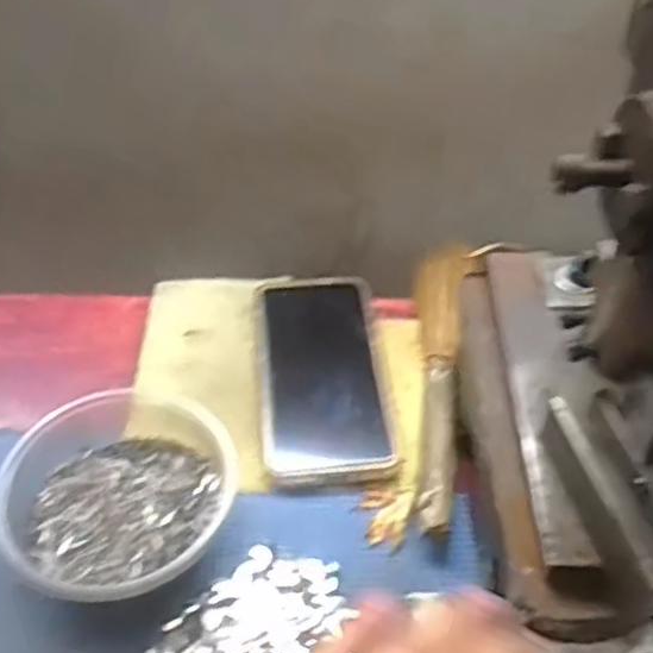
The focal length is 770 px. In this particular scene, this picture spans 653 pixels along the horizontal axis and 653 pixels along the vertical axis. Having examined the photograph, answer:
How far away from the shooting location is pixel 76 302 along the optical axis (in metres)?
0.544

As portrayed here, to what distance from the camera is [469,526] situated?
40.7cm

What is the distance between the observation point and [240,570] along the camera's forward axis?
39.4 cm

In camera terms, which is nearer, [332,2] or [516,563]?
[516,563]

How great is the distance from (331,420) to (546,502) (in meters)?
0.150

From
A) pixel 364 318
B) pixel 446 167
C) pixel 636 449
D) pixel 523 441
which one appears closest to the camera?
pixel 636 449

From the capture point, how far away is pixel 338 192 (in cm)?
67.9

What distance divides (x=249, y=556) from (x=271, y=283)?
0.656 feet

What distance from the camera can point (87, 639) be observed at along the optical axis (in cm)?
36.2

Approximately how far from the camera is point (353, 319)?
0.508 meters

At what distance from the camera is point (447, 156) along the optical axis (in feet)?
2.078

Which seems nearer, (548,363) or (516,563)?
(516,563)

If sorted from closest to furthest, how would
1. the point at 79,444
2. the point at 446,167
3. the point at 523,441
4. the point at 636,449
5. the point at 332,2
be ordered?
1. the point at 636,449
2. the point at 523,441
3. the point at 79,444
4. the point at 332,2
5. the point at 446,167

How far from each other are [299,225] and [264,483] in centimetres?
35.0

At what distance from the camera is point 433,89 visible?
1.976ft

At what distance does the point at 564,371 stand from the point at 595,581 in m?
0.109

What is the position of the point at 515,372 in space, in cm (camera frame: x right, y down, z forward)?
(9.5, 2.3, 38.7)

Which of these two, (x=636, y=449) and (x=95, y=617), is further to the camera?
(x=95, y=617)

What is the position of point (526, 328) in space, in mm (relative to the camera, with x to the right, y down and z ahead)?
(106, 1, 408)

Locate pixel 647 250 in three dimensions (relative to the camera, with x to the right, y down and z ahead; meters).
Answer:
(0.114, -0.027, 0.272)

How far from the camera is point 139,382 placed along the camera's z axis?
48.0cm

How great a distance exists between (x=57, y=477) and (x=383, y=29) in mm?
390

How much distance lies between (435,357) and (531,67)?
0.779 feet
